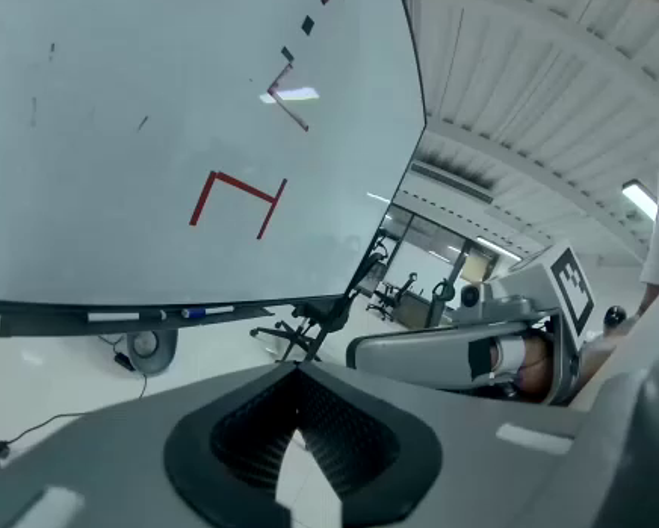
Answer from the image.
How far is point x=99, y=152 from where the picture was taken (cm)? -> about 14.2 cm
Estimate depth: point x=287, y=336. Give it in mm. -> about 2070 mm
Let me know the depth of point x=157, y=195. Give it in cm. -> about 22.0 cm
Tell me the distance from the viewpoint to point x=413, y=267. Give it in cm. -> about 445.5 cm
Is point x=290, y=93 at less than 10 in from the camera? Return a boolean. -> false
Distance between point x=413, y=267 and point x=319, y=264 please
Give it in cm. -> about 414.4 cm
